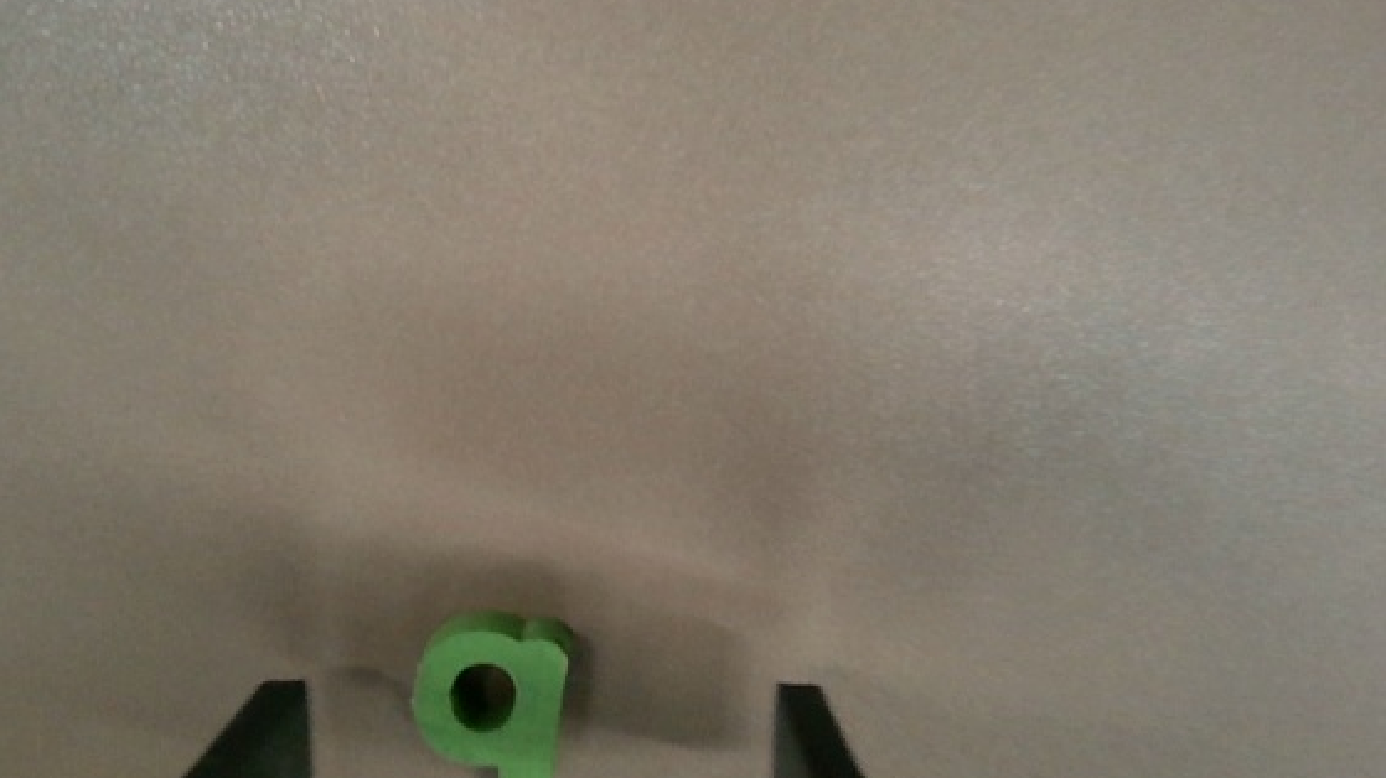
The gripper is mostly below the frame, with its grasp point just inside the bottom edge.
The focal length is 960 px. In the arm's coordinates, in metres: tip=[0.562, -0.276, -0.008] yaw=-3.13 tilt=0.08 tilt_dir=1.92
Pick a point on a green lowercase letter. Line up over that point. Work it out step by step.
Green lowercase letter: pixel (494, 702)
Spot straight below the gripper: (540, 752)
Offset right in the image ≈ -0.007 m
Offset up in the image ≈ 0.011 m
Image right, in the arm's axes = (cos(yaw), sin(yaw)) = (cos(-3.13), sin(-3.13)) = (-1.000, -0.012)
Image up, in the arm's axes = (-sin(yaw), cos(yaw)) = (0.012, -1.000)
Move = offset right · image right + offset up · image up = -0.007 · (-1.000, -0.012) + 0.011 · (0.012, -1.000) = (0.007, -0.011) m
Target = tip + move = (0.562, -0.276) + (0.007, -0.011) = (0.569, -0.287) m
Distance to move = √(0.007² + (-0.011)²) = 0.013 m
Lined up before moving (within 0.02 m)? 0.013 < 0.02, so yes
